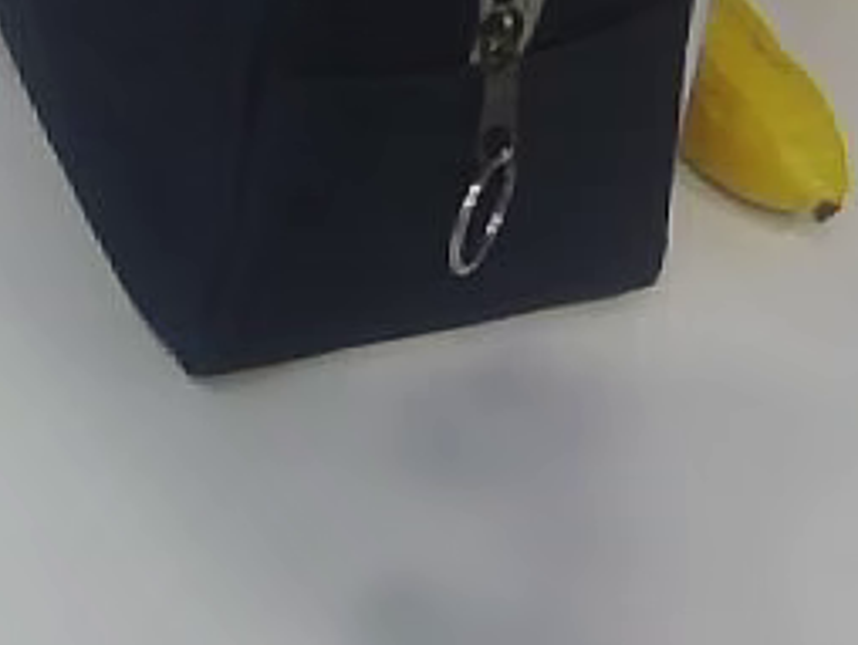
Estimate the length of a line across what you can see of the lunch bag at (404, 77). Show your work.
Real span: about 18.4 cm
Endpoints: (21, 77), (680, 77)
Apparent span = 680 - 21 = 659 px
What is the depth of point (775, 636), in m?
0.394
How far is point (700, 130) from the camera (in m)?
0.476
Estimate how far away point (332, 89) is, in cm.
37.0
